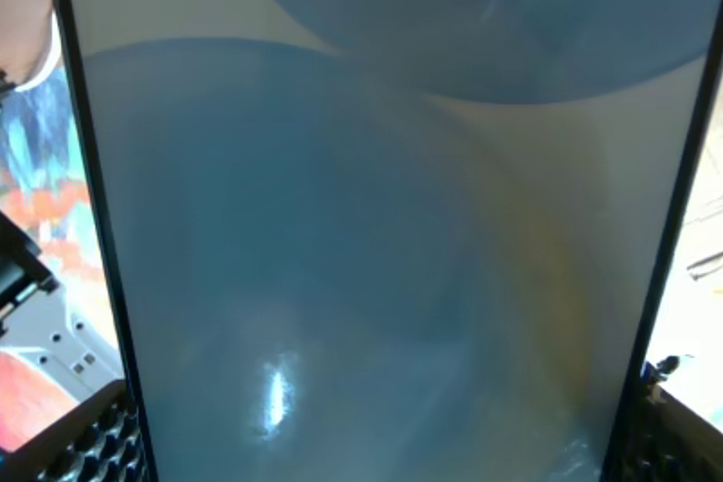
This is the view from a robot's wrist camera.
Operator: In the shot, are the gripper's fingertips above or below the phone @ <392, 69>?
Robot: below
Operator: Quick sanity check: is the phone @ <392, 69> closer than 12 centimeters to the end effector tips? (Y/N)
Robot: Y
